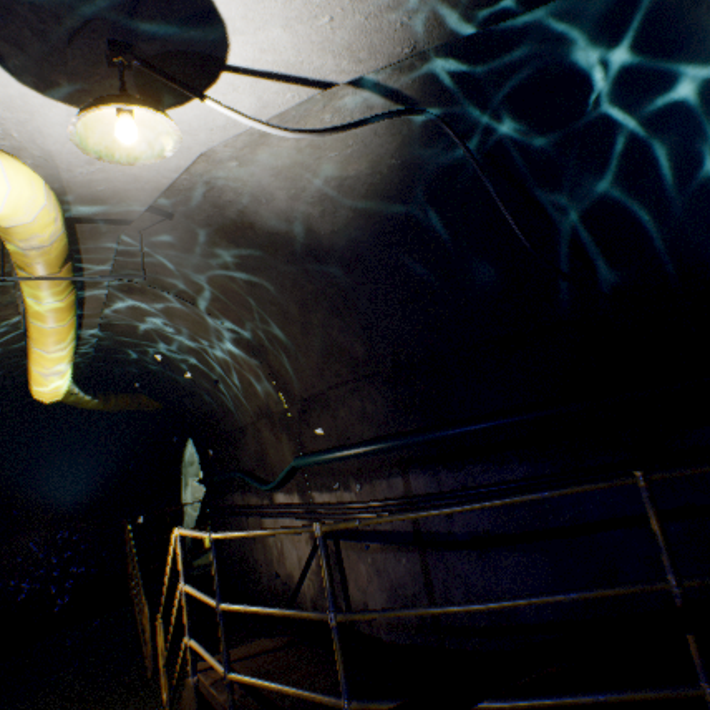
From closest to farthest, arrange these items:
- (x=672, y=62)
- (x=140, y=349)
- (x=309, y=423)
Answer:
(x=672, y=62) < (x=309, y=423) < (x=140, y=349)

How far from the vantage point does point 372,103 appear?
3328 mm

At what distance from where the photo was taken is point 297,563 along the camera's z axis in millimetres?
6633

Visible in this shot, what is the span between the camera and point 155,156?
2.64m

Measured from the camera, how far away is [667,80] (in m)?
3.21

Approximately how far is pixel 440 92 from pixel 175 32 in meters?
1.66

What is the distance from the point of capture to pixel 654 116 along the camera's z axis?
133 inches

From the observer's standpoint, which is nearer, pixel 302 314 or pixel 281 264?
pixel 281 264

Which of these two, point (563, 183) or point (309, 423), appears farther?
point (309, 423)

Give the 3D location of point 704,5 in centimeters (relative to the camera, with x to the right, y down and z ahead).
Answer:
(204, -204, 285)

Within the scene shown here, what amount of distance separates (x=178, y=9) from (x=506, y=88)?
206 centimetres

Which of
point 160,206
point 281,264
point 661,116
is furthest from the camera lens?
point 281,264

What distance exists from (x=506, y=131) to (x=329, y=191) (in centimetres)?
136

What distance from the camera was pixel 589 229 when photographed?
3878mm

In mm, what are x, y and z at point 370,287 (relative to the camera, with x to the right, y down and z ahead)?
(135, -584, 4437)

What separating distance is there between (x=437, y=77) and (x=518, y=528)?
10.9 feet

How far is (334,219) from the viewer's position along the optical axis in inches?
163

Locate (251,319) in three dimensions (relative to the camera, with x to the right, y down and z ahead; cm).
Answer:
(-109, -40, 560)

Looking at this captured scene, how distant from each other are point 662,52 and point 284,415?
16.3ft

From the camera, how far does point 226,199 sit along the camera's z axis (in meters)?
4.16

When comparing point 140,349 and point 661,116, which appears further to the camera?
point 140,349

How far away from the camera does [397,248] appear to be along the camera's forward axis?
4.19 metres

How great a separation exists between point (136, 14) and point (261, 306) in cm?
312
